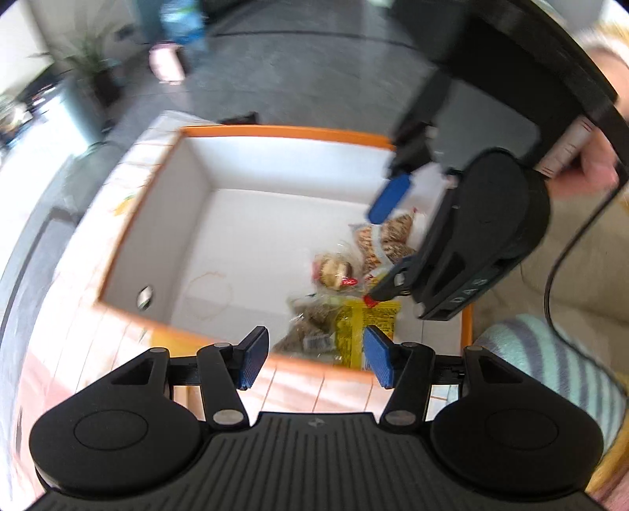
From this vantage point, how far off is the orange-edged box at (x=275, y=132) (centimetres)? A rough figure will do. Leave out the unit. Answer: 27
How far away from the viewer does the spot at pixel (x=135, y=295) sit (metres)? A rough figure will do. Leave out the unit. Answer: 0.24
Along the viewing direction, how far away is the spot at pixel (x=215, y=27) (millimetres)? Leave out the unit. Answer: 1670
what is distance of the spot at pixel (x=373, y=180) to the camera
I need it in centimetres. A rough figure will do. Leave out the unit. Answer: 31
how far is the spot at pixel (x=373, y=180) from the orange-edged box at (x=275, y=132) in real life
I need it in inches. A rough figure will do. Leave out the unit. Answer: 5
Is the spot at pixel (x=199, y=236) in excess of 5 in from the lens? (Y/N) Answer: Y
